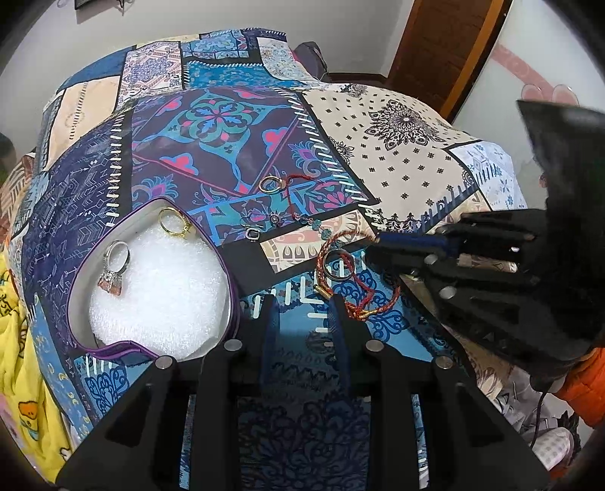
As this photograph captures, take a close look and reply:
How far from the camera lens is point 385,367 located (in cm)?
6.4

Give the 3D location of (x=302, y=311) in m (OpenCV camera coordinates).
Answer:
(-0.001, 0.040, 0.133)

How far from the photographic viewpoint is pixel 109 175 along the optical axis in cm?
15.1

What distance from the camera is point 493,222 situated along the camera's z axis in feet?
0.387

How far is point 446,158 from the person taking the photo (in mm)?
190

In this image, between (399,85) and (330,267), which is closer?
(330,267)

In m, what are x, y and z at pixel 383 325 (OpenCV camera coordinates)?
(0.050, 0.051, 0.133)

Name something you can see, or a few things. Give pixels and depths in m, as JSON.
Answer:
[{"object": "heart-shaped box", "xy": [151, 280], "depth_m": 0.102}]

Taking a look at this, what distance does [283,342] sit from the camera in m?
0.121

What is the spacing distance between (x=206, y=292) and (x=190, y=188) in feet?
0.339

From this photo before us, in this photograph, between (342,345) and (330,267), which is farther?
(330,267)

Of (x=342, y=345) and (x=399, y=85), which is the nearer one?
(x=342, y=345)

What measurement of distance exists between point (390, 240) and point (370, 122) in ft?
0.634

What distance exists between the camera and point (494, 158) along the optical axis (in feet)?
0.650

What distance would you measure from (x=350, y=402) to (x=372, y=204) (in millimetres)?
160

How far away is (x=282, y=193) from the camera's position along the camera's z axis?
18.7cm

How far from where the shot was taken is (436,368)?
0.060m
